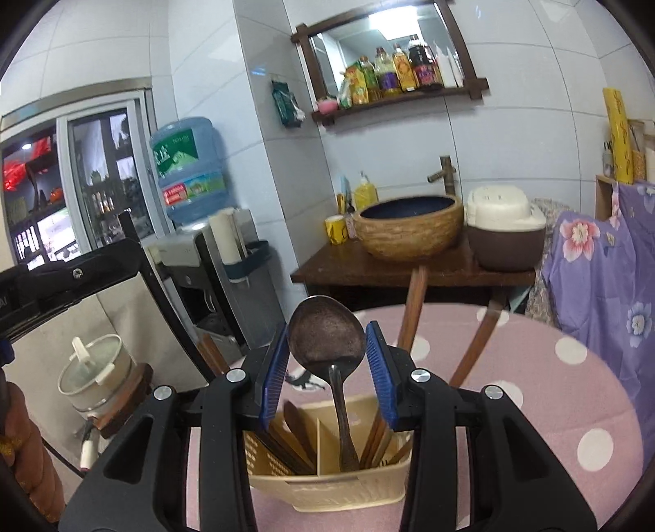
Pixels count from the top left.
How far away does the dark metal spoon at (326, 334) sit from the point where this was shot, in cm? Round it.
12 cm

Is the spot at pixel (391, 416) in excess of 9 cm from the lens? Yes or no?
no

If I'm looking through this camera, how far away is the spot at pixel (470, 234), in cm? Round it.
58 cm

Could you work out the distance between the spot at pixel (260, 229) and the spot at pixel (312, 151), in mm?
417 mm

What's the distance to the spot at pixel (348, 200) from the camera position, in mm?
1075 mm

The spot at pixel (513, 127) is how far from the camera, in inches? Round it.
27 in

